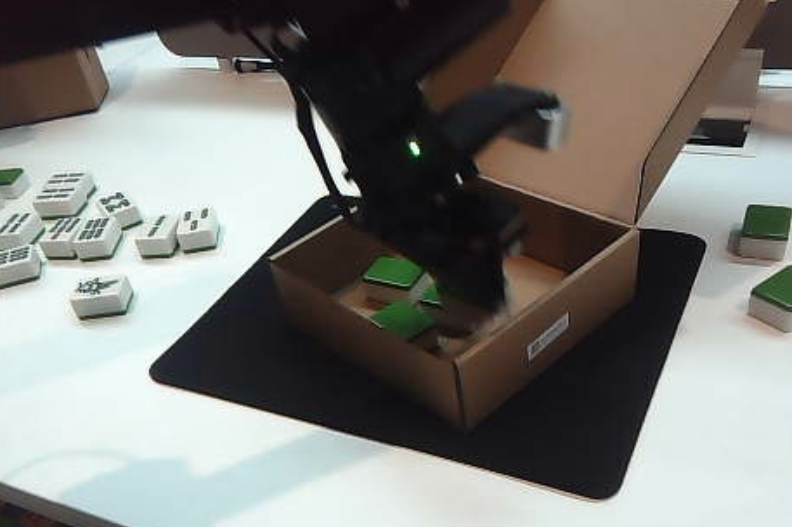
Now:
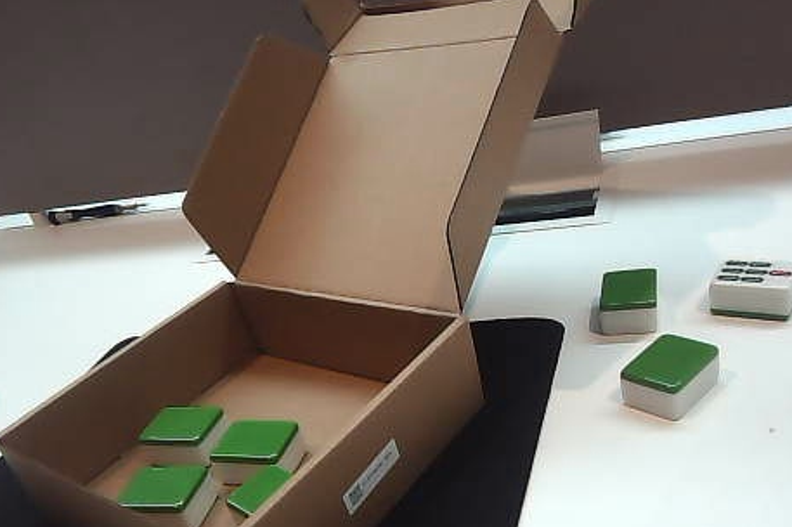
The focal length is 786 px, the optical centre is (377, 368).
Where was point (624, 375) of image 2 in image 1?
[754, 292]
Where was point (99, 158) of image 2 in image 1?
hidden
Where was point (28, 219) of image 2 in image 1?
[215, 63]
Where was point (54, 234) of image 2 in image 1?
[238, 82]
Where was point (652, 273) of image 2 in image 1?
[789, 211]
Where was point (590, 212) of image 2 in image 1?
[739, 143]
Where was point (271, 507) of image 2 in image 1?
[487, 343]
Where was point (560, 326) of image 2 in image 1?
[703, 243]
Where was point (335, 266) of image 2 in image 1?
[532, 167]
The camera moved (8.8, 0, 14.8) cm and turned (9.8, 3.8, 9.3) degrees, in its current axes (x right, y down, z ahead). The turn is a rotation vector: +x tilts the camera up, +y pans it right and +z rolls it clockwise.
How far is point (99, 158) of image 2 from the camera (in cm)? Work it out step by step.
Same point in image 1: hidden, so can't triangulate
Depth by eye ~ 90.2 cm
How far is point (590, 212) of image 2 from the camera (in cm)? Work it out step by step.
Same point in image 1: (739, 143)
Lens distortion: small
Without the rotation = (739, 143) rotated by (-9.8, -3.8, -9.3) degrees = (638, 239)
Shift in x = 638 - 590 = 48 px
Pixels from centre = 638 - 377 = 261 px
Depth = (focal length * move right - pixels from centre * move ahead) / shift = (786 * 8.8 - 261 * 14.8) / 48 = (6916.8 - 3862.8) / 48 = 3054 / 48 = 63.6 cm
